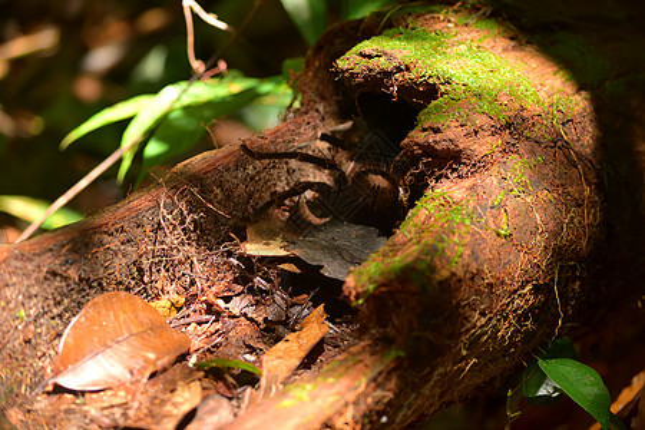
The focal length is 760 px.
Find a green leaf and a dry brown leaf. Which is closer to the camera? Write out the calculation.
Green leaf: at (188, 121), depth: about 55.5 cm
Dry brown leaf: at (115, 343), depth: about 38.3 cm
Comparison: 38.3 < 55.5
Answer: dry brown leaf
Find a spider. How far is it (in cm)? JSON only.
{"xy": [350, 181], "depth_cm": 47.9}
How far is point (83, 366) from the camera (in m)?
0.37
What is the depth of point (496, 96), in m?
0.42
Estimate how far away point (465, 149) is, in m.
0.40
